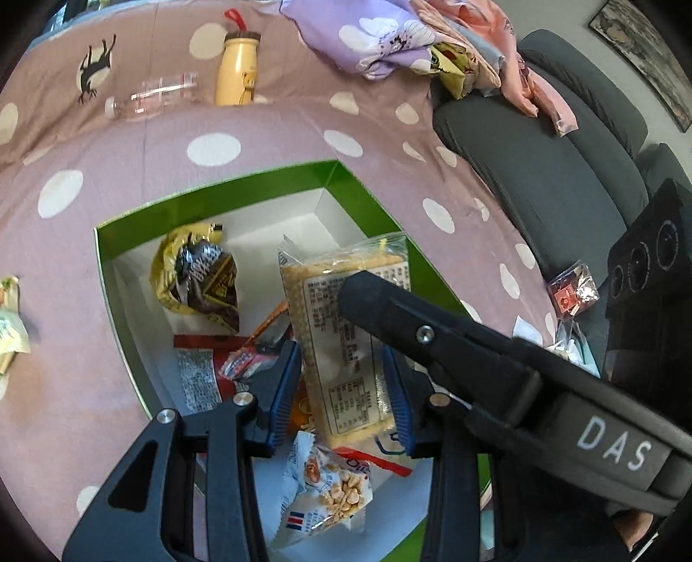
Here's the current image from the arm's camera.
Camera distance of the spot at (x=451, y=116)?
About 590 millimetres
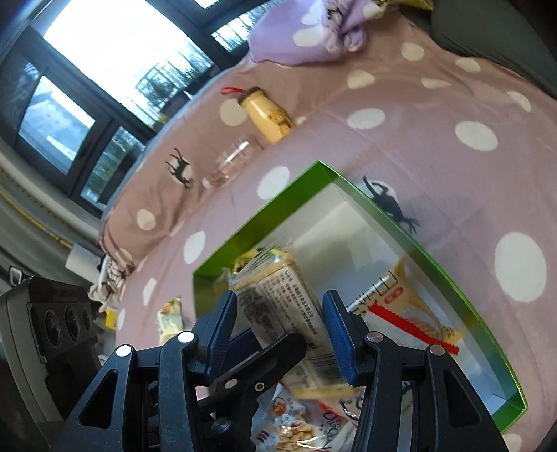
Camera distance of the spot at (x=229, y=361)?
About 120 millimetres
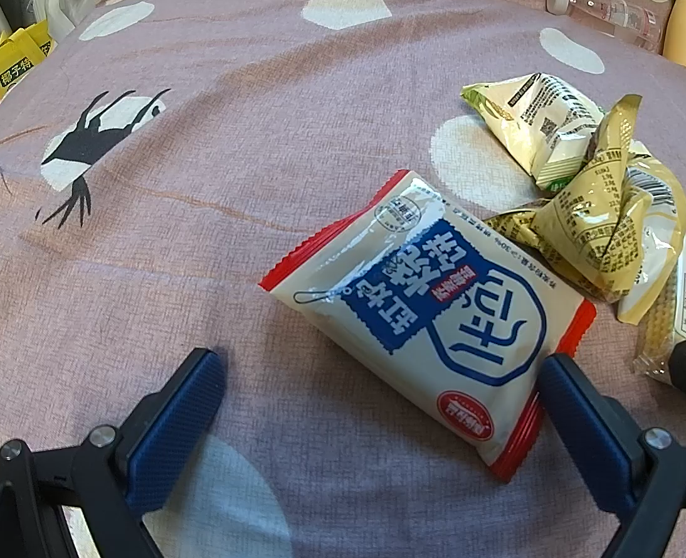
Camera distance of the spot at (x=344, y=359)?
About 113 millimetres
